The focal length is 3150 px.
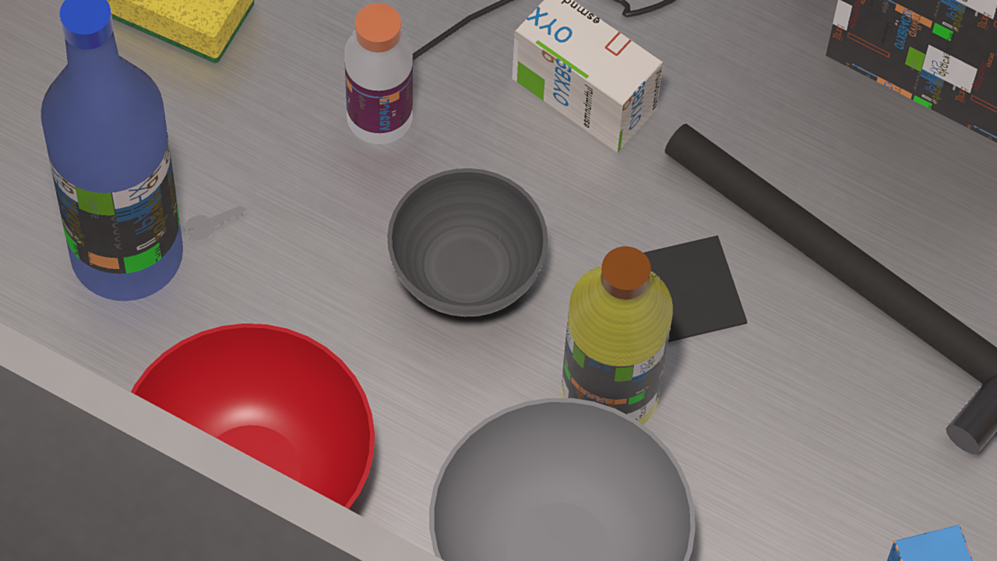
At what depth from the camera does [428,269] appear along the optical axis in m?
2.110

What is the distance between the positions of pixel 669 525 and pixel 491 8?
0.417 m

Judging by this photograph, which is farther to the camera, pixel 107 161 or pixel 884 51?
pixel 884 51

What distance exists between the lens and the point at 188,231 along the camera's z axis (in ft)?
6.954

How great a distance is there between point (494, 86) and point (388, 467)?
296mm

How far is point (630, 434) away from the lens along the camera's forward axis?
2014 mm

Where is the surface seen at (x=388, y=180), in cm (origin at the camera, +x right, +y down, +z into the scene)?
(-7.5, -6.8, 214.5)

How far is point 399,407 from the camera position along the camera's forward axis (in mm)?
2068

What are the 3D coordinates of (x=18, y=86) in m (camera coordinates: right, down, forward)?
(-0.331, -0.134, 2.172)

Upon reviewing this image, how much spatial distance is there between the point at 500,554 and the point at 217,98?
390 millimetres

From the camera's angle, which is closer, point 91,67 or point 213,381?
point 91,67

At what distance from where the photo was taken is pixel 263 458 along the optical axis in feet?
6.708

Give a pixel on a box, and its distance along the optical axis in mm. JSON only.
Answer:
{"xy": [586, 71], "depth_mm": 2113}

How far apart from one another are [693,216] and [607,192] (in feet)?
0.199

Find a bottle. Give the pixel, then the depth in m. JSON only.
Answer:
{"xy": [110, 162], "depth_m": 1.933}

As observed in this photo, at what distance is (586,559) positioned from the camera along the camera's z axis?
2.018 m

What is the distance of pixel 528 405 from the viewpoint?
2008 mm

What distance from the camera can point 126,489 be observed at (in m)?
1.640
